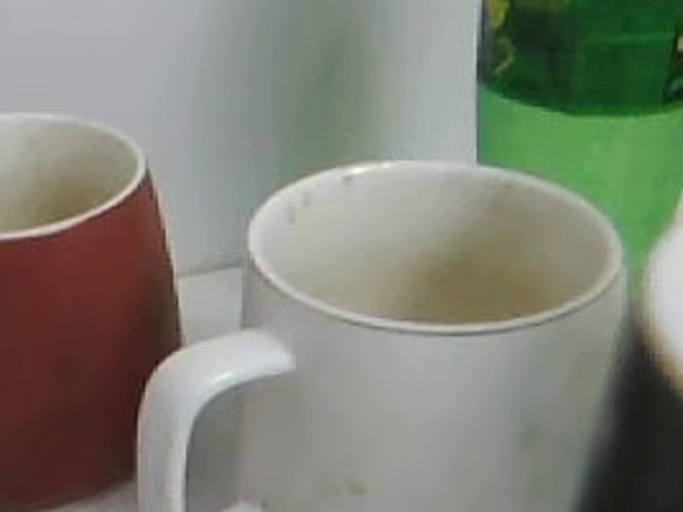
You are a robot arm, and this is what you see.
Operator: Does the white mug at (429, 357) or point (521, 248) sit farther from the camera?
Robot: point (521, 248)
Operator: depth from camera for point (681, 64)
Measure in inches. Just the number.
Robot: 13.0
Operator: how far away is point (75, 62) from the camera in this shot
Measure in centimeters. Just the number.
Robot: 39.3
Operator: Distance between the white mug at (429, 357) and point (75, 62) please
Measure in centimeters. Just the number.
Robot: 19.2
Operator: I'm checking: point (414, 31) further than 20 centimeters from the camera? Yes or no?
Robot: yes
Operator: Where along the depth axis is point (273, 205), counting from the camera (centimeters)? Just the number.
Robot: 29.9
